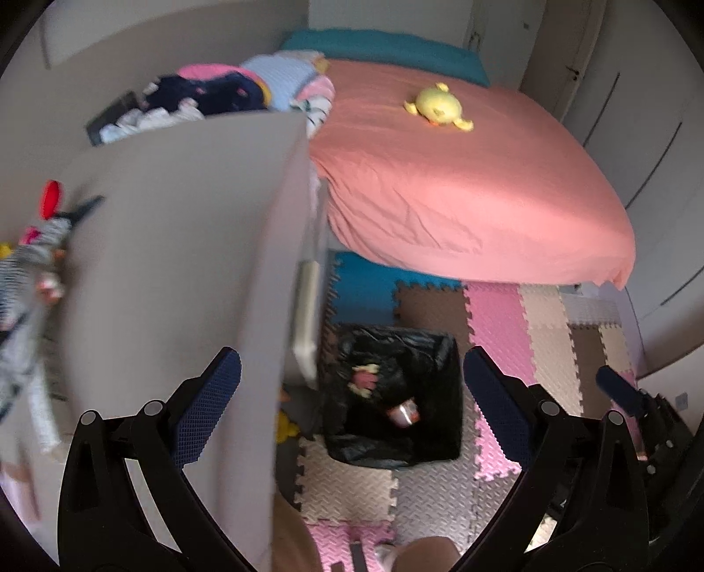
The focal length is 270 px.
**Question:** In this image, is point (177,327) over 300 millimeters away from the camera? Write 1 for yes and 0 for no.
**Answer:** 0

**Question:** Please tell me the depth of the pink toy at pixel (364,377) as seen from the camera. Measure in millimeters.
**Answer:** Looks like 776 millimeters.

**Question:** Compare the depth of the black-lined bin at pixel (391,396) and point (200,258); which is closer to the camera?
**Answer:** Looks like point (200,258).

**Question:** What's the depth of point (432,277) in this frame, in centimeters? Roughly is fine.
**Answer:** That's 105 centimeters.

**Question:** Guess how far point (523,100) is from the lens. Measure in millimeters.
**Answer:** Maybe 1338 millimeters.

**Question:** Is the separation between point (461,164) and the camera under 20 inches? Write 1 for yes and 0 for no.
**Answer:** 0

